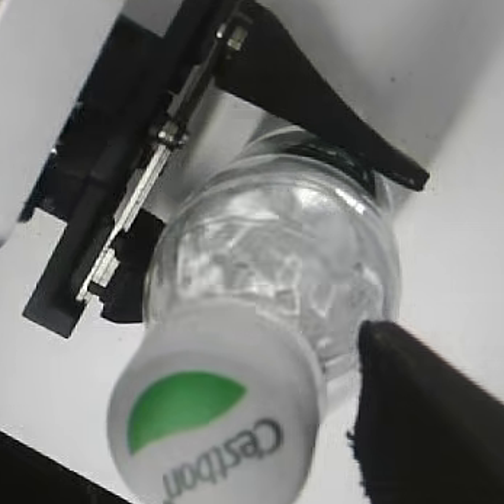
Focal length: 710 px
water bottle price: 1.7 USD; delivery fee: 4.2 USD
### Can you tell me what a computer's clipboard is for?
It temporarily holds copied or cut data so that it can be pasted somewhere else.

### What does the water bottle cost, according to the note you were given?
The water bottle costs 1.7 USD.

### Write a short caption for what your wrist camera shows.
Bottle between black gripper fingers

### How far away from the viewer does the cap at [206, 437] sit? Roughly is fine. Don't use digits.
Ten centimetres

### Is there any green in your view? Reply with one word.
Yes

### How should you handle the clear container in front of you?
Grip it gently around its body so the thin, clear sides don't get crushed.

